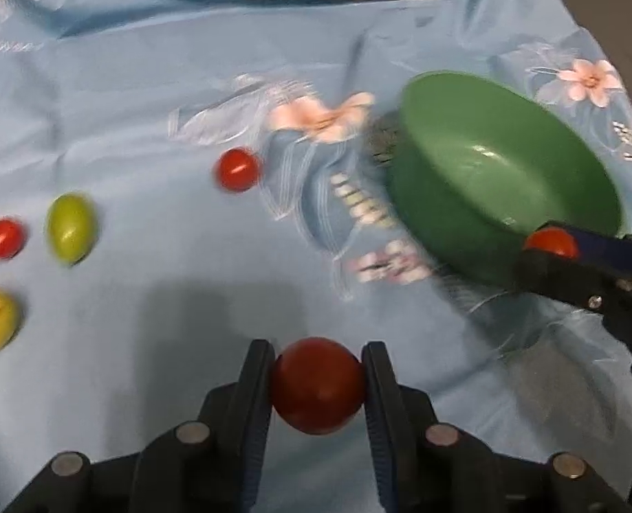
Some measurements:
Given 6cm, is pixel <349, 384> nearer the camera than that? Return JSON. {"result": false}
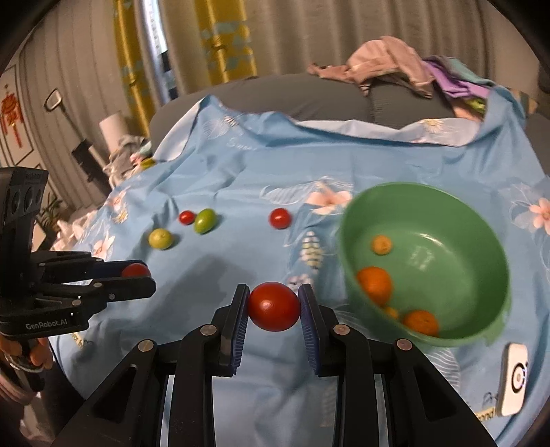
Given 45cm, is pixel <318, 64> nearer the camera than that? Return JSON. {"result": false}
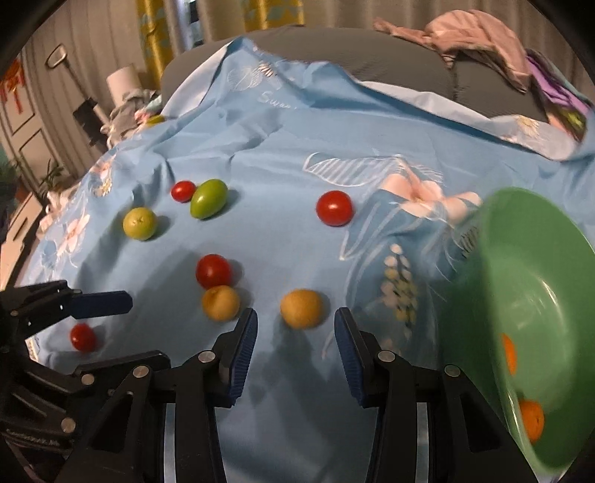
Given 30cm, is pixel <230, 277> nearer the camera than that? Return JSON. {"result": true}
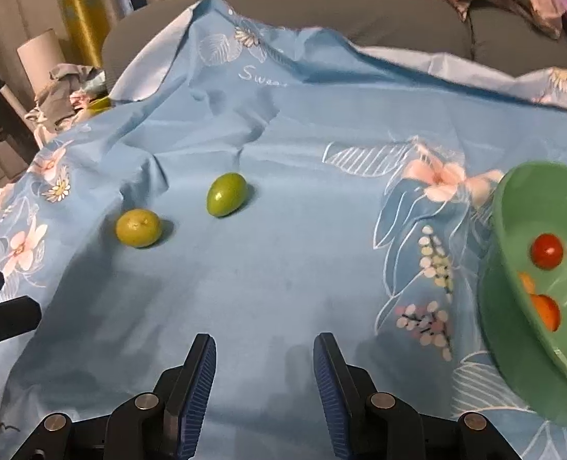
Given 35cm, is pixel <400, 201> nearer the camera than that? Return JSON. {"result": true}
